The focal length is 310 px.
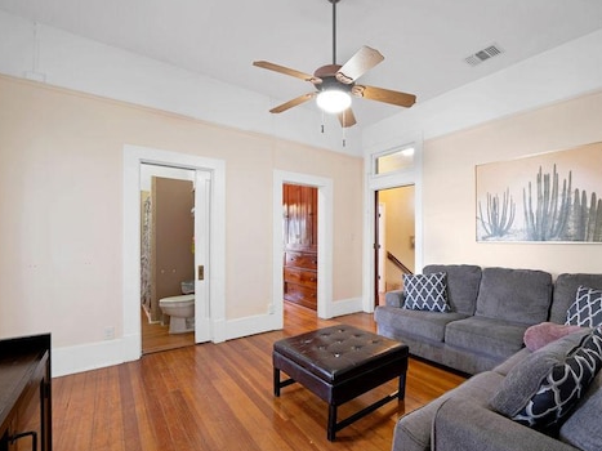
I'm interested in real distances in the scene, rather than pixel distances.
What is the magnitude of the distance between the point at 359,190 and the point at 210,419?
3.83 meters

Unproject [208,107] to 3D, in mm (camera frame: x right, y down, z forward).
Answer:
(-1053, -1397, 3856)

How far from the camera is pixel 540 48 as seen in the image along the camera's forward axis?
278 centimetres

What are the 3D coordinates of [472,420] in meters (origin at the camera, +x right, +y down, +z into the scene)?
(0.60, 0.68, 0.98)

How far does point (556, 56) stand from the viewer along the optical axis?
2.76m

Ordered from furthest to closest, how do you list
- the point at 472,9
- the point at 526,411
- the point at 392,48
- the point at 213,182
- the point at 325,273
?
1. the point at 325,273
2. the point at 213,182
3. the point at 392,48
4. the point at 472,9
5. the point at 526,411

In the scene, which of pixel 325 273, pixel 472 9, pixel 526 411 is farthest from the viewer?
pixel 325 273

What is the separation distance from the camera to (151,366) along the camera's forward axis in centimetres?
319

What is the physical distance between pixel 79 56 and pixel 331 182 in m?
3.14

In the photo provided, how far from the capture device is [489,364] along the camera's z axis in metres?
2.38

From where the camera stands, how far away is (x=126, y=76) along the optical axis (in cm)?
343

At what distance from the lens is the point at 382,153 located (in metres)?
4.75

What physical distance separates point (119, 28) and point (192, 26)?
0.67 m

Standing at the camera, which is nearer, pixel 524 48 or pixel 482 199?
pixel 524 48

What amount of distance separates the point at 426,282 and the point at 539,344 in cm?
142

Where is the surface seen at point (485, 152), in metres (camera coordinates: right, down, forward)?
(2.20, -0.86, 3.38)

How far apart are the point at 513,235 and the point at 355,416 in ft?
8.34

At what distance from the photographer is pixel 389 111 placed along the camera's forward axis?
4431 millimetres

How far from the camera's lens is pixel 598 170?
249 centimetres

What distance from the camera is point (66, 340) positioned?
10.3 ft

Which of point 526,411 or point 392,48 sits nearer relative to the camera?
point 526,411

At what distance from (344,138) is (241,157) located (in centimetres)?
172
